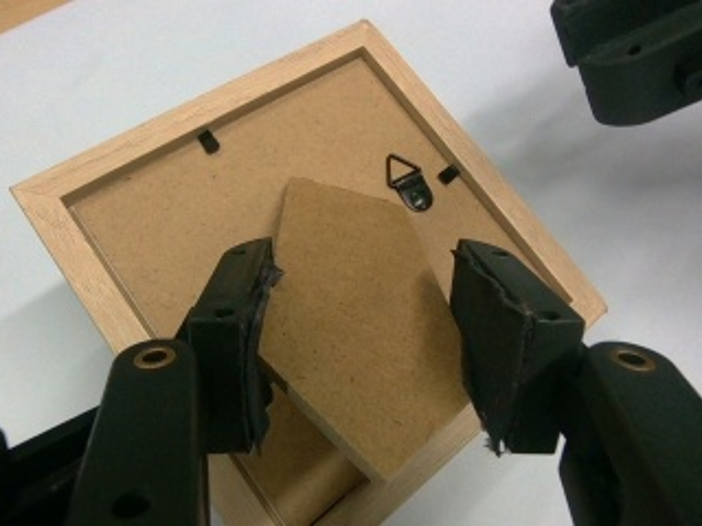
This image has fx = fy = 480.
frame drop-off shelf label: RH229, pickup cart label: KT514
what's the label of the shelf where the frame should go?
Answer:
the frame should go to the shelf labeled RH229.
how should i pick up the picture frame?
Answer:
hold it by the wooden edges
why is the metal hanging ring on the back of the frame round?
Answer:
it isn't round, the hanging ring is a triangle.
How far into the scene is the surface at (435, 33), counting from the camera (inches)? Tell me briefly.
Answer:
Approximately 10.6 in.
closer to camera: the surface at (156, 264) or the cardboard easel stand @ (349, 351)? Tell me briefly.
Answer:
Going with the cardboard easel stand @ (349, 351).
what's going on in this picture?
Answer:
a dark two-fingered gripper is positioned around the brown stand on the back of a light wooden picture frame lying on a white surface.
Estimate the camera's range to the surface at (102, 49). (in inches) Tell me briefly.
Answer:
Somewhere near 10.2 in.
